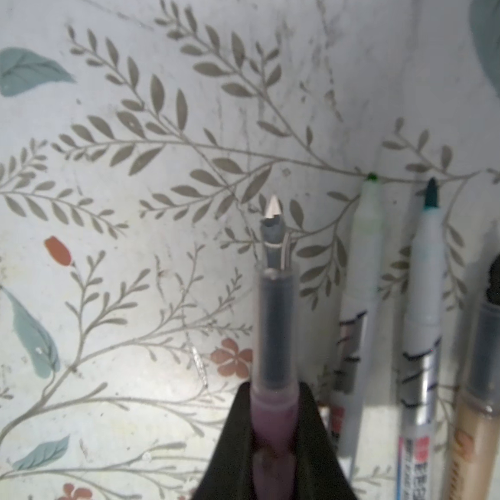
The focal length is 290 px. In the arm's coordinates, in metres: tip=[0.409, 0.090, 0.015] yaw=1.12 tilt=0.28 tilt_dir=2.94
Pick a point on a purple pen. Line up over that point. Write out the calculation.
Purple pen: pixel (266, 423)
Going straight down, the gripper lands at: (272, 400)
Offset right in the picture ≈ 0.001 m
Offset up in the picture ≈ 0.013 m (measured parallel to the ground, though from here the point appears below the landing spot)
Picture right, in the arm's axes = (cos(yaw), sin(yaw)) = (cos(1.12), sin(1.12)) = (0.436, 0.900)
Picture up, in the arm's axes = (-sin(yaw), cos(yaw)) = (-0.900, 0.436)
Move = offset right * picture right + offset up * picture up = 0.001 * (0.436, 0.900) + 0.013 * (-0.900, 0.436) = (-0.011, 0.007) m
New position = tip + move = (0.409, 0.090) + (-0.011, 0.007) = (0.398, 0.097) m
Distance to move = sqrt((-0.011)^2 + 0.007^2) = 0.013 m
Already lined up (within 0.02 m)? 0.013 < 0.02, so yes
